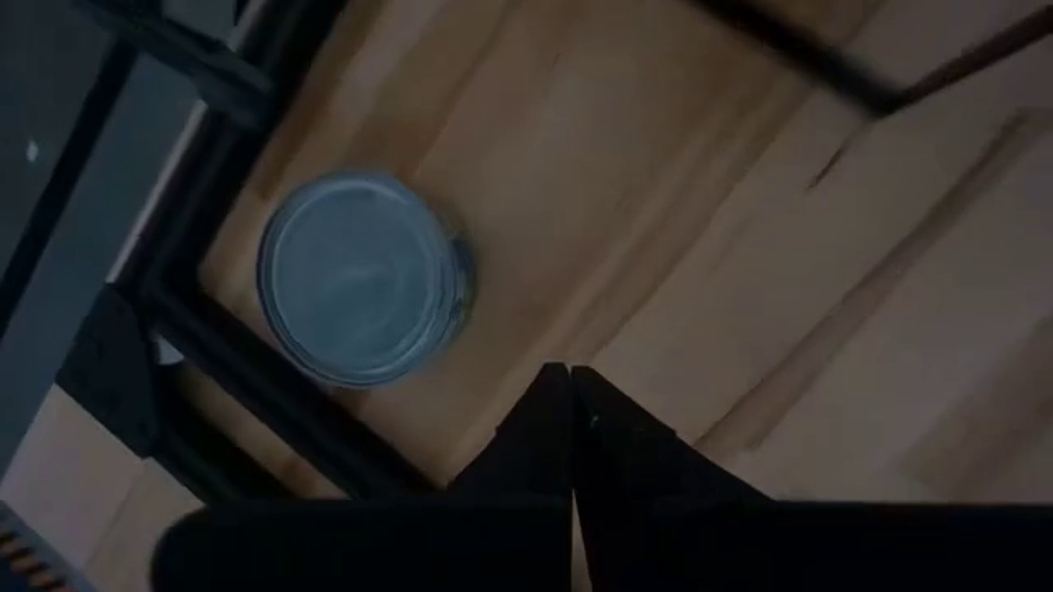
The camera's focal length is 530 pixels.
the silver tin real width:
0.086 metres
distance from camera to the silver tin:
0.218 metres
